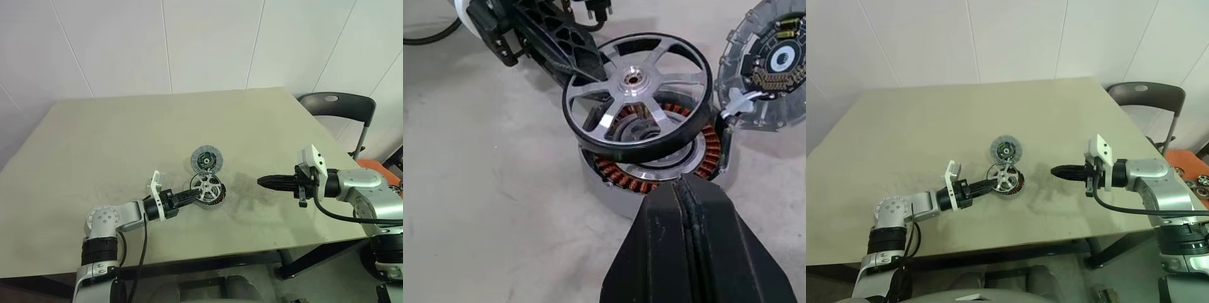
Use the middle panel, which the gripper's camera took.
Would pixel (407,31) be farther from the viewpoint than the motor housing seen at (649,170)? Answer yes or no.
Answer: yes
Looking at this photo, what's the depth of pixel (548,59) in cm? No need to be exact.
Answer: 24
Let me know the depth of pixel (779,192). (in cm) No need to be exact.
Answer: 24
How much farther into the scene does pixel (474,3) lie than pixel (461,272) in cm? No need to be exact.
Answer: 4
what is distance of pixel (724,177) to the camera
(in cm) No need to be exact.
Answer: 23
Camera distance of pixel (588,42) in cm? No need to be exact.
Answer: 23
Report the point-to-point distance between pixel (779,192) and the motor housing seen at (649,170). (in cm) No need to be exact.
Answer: 8
